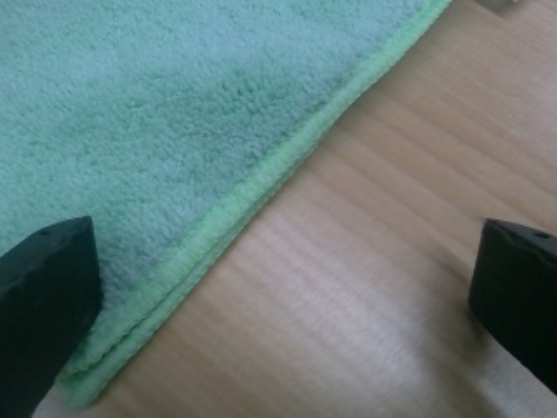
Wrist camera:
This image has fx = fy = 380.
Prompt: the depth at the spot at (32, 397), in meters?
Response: 0.060 m

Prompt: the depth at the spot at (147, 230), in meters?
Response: 0.089 m

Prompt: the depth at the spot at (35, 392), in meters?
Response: 0.061 m

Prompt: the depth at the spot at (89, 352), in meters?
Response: 0.077 m

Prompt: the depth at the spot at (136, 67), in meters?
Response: 0.108 m

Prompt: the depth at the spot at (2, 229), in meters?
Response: 0.089 m

